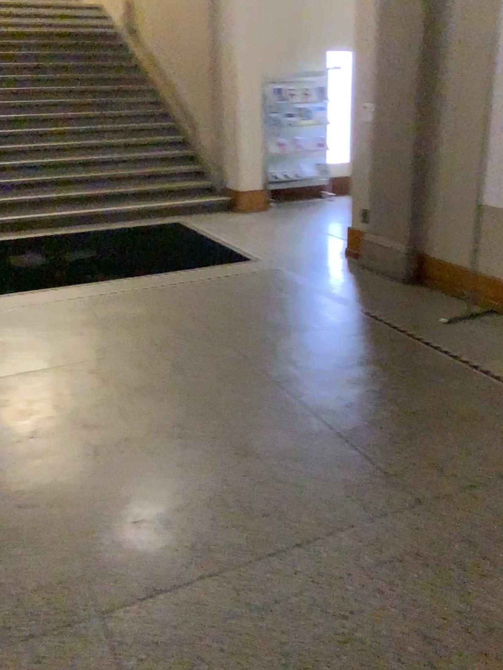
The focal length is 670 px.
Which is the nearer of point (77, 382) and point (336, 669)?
point (336, 669)

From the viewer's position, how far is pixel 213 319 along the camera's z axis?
14.7ft

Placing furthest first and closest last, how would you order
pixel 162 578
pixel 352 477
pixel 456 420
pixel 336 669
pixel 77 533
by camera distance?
pixel 456 420, pixel 352 477, pixel 77 533, pixel 162 578, pixel 336 669

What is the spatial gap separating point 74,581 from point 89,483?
567 mm

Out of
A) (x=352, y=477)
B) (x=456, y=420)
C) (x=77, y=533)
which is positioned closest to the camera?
(x=77, y=533)

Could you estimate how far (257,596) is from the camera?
6.75ft

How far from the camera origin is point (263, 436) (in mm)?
2997

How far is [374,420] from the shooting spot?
10.1 ft

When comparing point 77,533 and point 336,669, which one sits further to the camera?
point 77,533

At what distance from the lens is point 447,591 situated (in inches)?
80.7

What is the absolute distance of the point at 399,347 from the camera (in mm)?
3919

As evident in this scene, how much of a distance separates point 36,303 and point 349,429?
284 centimetres

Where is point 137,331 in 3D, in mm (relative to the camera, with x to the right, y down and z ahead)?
(-726, -19, 4287)

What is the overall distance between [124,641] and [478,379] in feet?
7.51

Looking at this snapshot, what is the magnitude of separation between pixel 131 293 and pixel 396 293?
1970 millimetres

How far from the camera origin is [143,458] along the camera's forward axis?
2846mm

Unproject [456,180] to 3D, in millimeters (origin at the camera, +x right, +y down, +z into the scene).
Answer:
(1444, -1088, 4681)

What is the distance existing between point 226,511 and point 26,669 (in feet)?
2.86

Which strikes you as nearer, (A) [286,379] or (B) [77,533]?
(B) [77,533]

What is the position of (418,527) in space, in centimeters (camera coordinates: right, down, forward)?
(59, 68, 235)

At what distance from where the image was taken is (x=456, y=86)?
4514 millimetres

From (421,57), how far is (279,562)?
388 cm

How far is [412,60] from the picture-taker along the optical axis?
15.6 ft
